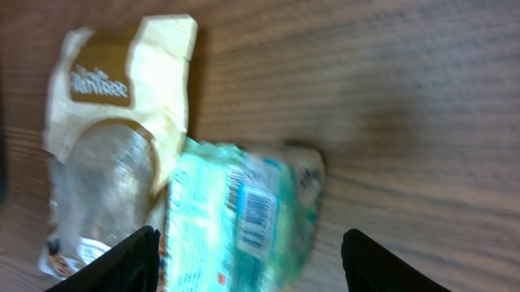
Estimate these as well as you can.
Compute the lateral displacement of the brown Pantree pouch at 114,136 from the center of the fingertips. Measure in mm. 101mm left
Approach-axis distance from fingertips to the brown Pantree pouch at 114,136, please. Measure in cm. 9.8cm
